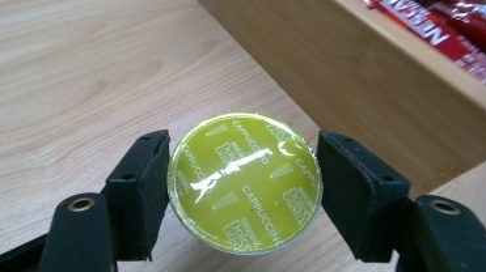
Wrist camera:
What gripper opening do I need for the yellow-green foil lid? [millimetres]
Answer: 46 millimeters
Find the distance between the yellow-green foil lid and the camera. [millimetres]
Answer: 84 millimeters
